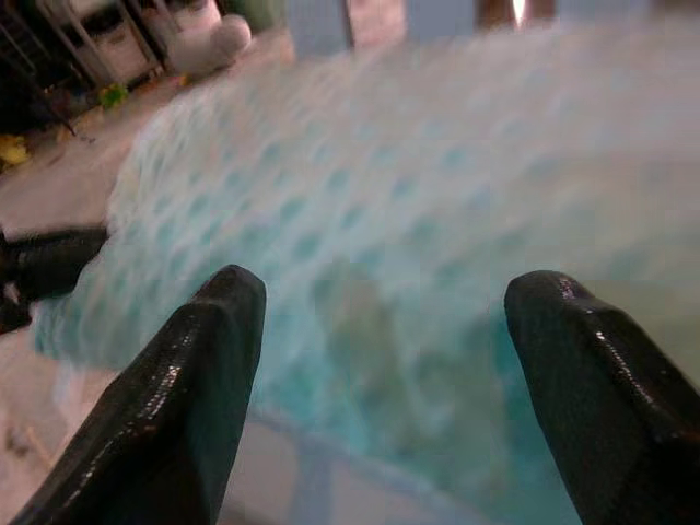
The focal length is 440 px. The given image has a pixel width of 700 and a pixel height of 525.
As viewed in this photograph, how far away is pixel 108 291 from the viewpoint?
0.199m

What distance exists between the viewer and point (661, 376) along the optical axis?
63 mm

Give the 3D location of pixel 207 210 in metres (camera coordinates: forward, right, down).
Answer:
(0.188, -0.061, -0.021)

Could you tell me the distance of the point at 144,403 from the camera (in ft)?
0.197

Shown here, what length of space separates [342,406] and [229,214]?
9.3 cm

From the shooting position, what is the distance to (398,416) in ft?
0.371

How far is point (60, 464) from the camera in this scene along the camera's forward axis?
0.181 feet

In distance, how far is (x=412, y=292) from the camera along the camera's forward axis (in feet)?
0.407

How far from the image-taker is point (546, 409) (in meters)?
0.083

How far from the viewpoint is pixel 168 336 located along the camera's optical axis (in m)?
0.068

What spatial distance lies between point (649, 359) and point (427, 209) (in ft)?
0.266

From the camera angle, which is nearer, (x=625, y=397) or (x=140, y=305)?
(x=625, y=397)

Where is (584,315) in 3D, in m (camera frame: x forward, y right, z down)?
(0.074, 0.039, 0.009)

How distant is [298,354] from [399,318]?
0.034 m

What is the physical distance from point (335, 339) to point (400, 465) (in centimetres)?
3.8

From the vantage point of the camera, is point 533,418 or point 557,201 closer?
point 533,418

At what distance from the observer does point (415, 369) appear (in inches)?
4.47

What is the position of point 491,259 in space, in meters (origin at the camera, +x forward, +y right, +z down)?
(0.119, 0.038, 0.000)

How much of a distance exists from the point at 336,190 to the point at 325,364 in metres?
0.065

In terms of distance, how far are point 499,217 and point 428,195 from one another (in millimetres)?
25

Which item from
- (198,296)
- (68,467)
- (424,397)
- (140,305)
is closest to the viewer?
(68,467)

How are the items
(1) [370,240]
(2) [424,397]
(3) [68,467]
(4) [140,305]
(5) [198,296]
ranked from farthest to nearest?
(4) [140,305], (1) [370,240], (2) [424,397], (5) [198,296], (3) [68,467]
